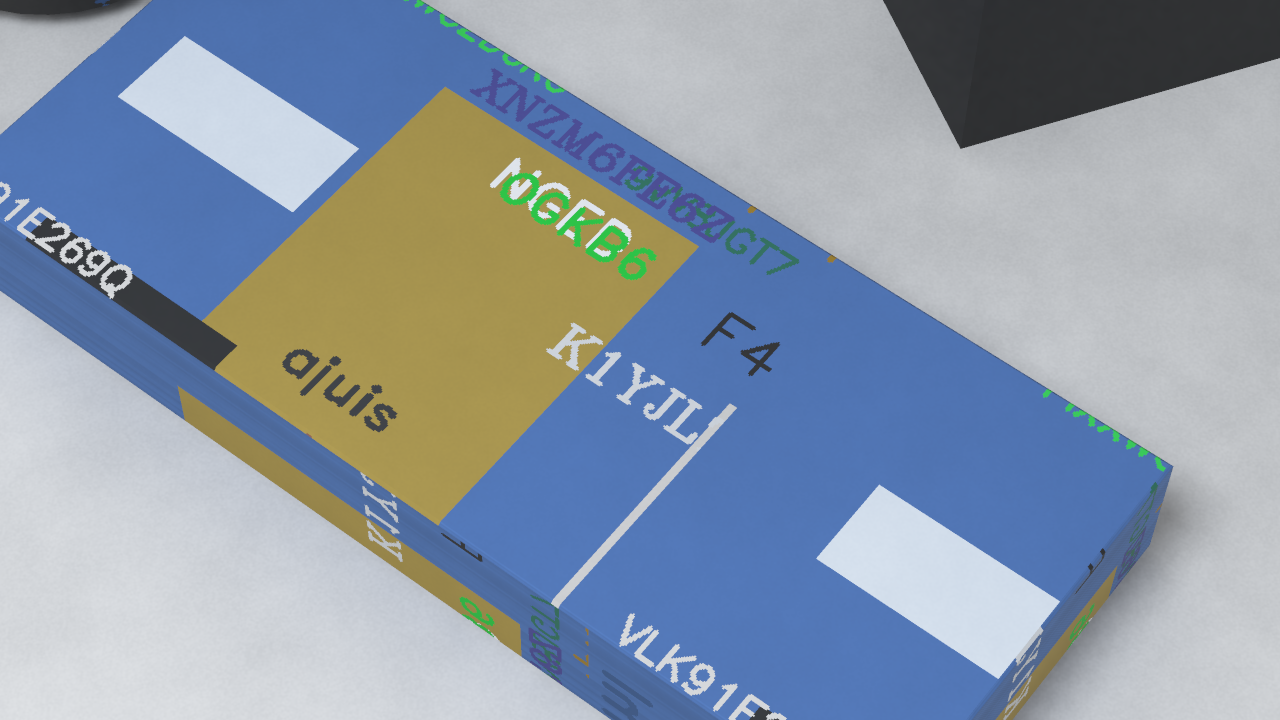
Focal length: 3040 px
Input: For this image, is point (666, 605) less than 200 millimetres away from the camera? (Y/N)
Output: N
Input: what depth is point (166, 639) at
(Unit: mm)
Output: approx. 644 millimetres
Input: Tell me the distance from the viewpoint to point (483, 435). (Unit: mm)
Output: approx. 633 millimetres
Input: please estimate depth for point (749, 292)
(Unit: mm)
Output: approx. 654 millimetres
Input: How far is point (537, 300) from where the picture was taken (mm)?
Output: approx. 652 millimetres
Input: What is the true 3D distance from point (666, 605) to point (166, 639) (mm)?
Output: approx. 111 millimetres
